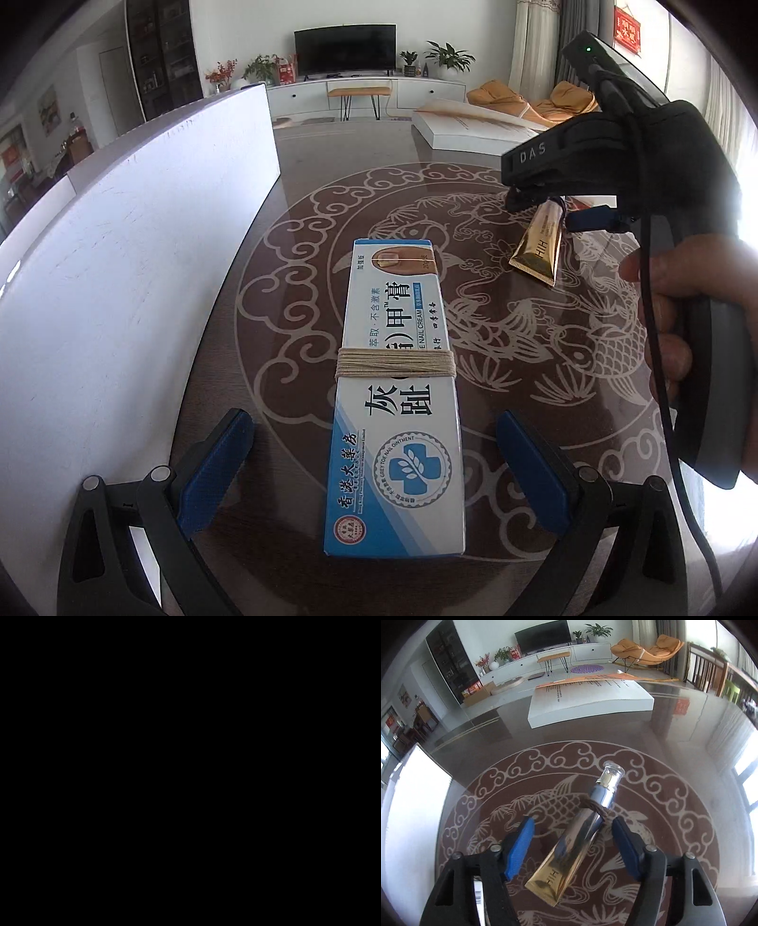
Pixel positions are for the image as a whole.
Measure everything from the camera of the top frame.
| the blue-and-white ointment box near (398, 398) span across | 41 mm |
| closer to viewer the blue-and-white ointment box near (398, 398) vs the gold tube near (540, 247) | the blue-and-white ointment box |
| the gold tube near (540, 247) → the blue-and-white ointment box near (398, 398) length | 155 mm |
